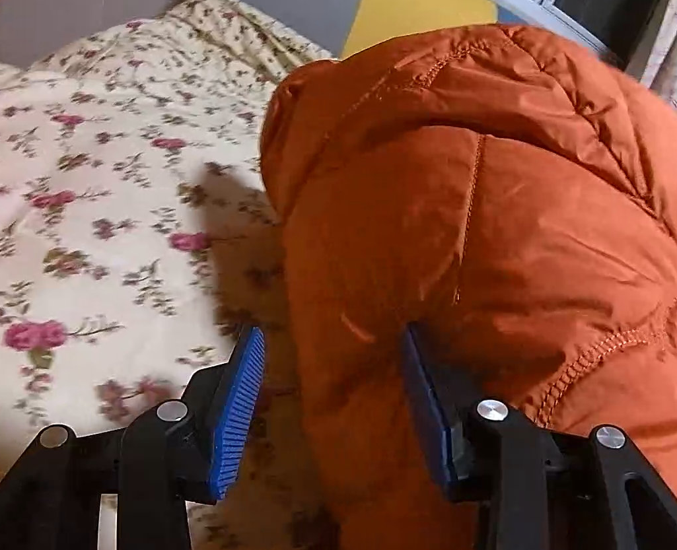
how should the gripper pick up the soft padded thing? pinch a fold of the fabric firmly and lift slowly so it doesn't slip or snag the stitching.
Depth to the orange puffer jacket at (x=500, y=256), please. Along the camera's viewing axis, the orange puffer jacket at (x=500, y=256) is 113 mm out.
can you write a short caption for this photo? a gripper with blue pads reaches toward a puffy orange garment on floral fabric.
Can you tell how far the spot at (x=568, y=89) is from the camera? The spot at (x=568, y=89) sits 134 mm from the camera.
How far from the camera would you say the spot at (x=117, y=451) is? The z-distance from the camera to the spot at (x=117, y=451) is 71 mm.
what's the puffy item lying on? it's lying on cream fabric with a pink floral print.
